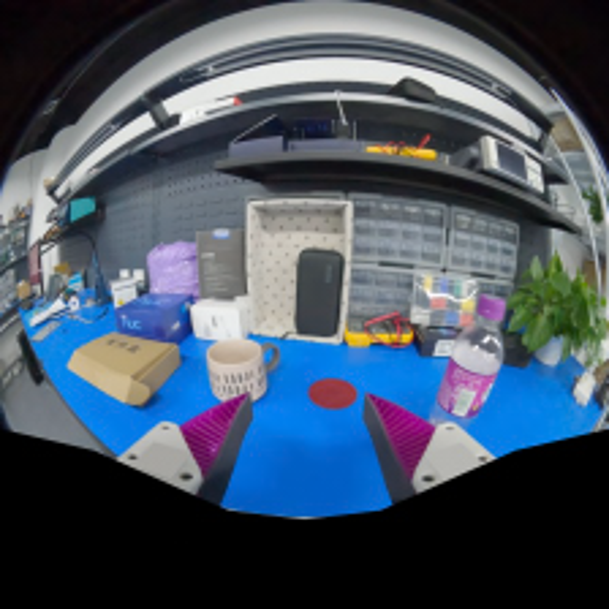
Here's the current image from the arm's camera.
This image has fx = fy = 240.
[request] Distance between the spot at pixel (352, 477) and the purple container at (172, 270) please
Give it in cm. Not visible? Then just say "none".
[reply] about 68.5 cm
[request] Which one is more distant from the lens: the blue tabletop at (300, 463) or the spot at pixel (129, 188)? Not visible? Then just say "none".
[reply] the spot at pixel (129, 188)
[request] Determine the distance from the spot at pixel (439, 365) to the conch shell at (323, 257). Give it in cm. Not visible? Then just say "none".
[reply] none
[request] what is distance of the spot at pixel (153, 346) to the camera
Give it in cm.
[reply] about 41.4 cm
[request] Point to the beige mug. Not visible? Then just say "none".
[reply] (240, 368)
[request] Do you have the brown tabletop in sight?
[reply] no
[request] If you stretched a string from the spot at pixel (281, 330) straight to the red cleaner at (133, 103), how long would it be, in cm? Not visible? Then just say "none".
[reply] none
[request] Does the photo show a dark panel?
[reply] yes
